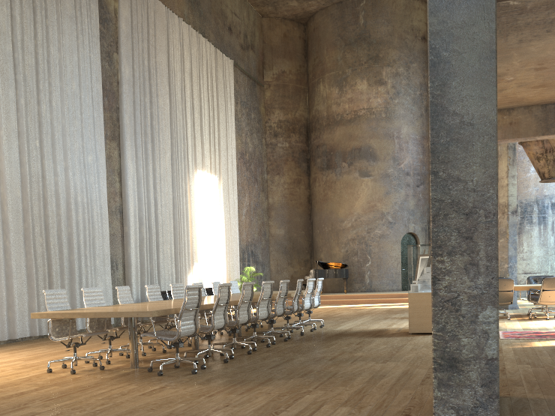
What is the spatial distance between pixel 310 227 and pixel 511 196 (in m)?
11.9

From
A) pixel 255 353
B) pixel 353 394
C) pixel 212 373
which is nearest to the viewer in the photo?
pixel 353 394

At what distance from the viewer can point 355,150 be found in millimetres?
26568

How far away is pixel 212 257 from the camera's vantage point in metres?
21.2

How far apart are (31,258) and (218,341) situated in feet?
13.8

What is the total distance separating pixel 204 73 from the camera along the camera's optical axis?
21782 mm

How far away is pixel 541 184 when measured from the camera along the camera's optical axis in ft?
80.5

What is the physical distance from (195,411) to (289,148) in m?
23.4

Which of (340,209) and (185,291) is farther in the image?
(340,209)

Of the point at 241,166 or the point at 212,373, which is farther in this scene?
the point at 241,166

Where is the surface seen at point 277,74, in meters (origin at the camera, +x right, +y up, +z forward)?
(-0.01, 5.35, 28.38)

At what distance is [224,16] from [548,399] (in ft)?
69.0

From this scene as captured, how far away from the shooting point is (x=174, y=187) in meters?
19.0

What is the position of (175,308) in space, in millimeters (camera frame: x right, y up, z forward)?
(-1187, -1153, 7539)

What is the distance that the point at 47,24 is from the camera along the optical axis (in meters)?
14.0

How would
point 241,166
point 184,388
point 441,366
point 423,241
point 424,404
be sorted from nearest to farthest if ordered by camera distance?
point 441,366, point 424,404, point 184,388, point 241,166, point 423,241

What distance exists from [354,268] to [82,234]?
45.7 feet

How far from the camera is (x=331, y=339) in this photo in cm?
1082

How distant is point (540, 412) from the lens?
15.9 feet

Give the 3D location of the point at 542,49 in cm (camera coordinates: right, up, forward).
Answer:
(335, 197, 902)

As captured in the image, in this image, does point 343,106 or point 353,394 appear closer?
point 353,394

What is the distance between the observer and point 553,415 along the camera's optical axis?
473cm

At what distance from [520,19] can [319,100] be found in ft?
65.7
